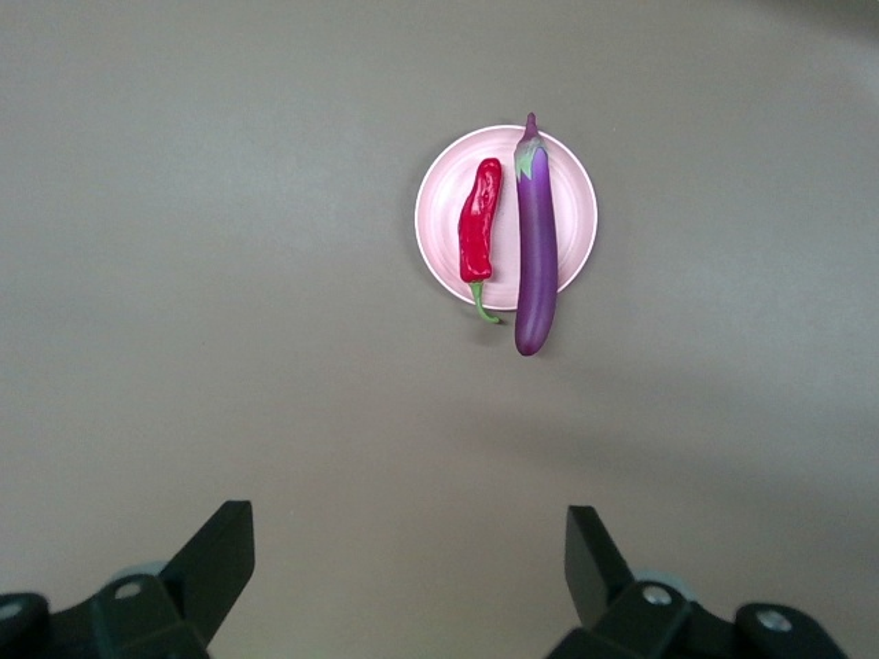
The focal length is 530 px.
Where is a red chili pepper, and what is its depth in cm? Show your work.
Pixel: (477, 213)
Edges: (478, 312), (481, 162)
Size in pixels = √((481 - 478)² + (312 - 162)²) = 150 px
Actual size ≈ 16.1 cm
Depth = focal length · actual size / size in pixels = 530 · 16.1 / 150 = 56.9 cm
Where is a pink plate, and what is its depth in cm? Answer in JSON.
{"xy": [447, 184], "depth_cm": 59.6}
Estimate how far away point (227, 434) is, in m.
0.65
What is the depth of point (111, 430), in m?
0.65
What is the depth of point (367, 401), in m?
0.64
